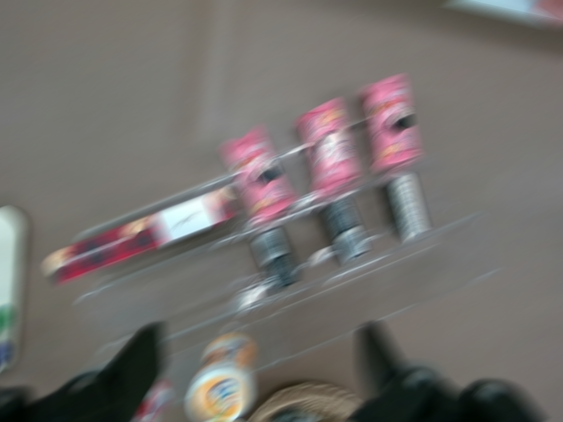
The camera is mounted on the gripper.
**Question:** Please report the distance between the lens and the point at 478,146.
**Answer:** ~0.552 m

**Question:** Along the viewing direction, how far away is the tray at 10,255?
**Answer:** ~0.522 m

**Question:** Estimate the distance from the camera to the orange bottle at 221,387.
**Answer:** ~0.319 m

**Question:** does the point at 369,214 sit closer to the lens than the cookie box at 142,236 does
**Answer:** nope

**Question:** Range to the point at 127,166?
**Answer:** ~0.525 m

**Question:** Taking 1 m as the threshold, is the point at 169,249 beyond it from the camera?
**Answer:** nope

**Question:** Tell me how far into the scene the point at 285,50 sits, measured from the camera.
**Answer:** ~0.525 m

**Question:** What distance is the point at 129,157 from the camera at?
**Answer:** ~0.524 m

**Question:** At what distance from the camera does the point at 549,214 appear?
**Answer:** ~0.568 m

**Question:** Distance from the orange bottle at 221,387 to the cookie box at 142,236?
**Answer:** ~0.209 m

